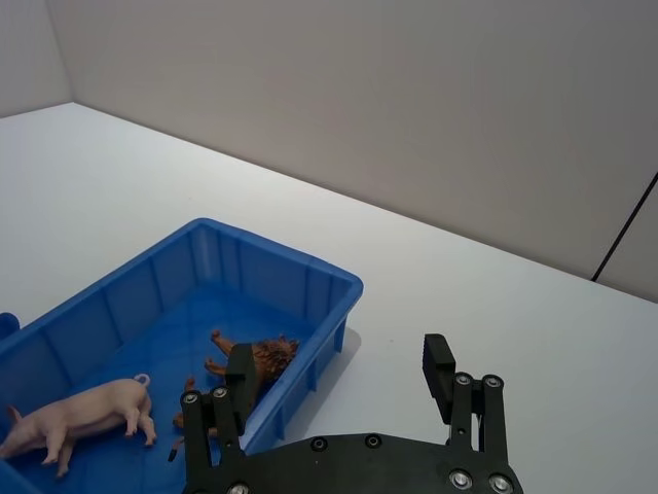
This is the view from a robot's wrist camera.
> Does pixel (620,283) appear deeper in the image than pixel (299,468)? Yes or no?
yes
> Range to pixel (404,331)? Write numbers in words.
thirty-nine centimetres
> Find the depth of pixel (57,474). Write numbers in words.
twenty-six centimetres
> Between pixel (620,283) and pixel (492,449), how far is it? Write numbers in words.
forty-five centimetres
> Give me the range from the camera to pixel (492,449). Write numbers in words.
thirteen centimetres
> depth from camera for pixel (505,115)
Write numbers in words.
forty-four centimetres
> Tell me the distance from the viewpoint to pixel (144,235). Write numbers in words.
forty-eight centimetres
